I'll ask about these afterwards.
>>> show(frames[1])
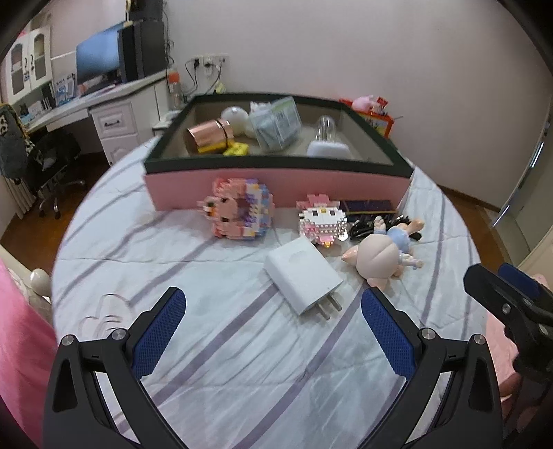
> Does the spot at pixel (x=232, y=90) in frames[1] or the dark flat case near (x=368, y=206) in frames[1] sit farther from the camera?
Farther: the spot at pixel (x=232, y=90) in frames[1]
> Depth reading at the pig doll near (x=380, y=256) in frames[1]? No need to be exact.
It's 6 in away.
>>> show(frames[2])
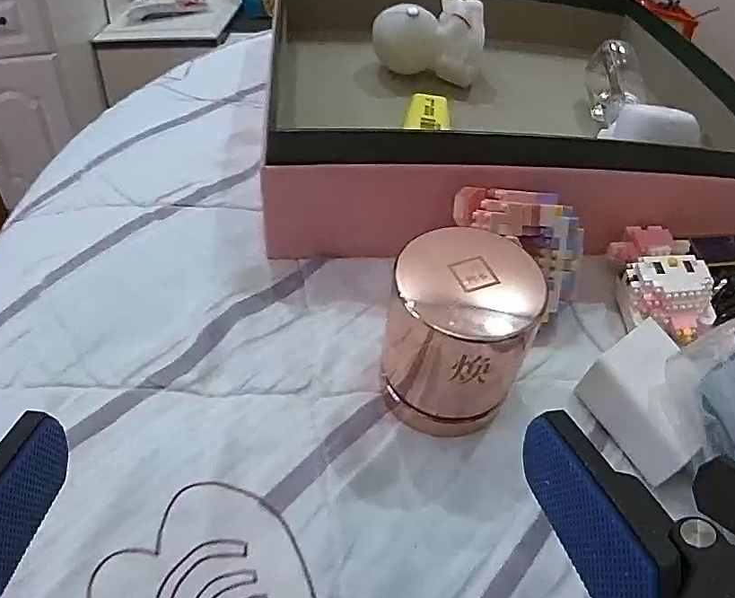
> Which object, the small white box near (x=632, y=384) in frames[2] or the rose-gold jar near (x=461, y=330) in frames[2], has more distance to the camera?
The small white box is further.
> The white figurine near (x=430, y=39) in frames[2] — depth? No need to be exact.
Close to 12 in.
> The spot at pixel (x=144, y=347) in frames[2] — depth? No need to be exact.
Somewhere near 7 in.
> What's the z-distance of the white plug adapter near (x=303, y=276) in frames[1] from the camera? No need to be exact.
Approximately 6 in.
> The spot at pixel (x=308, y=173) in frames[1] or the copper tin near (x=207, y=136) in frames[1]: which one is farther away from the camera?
I think the copper tin near (x=207, y=136) in frames[1].
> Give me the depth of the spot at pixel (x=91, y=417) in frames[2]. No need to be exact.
It's 6 in away.
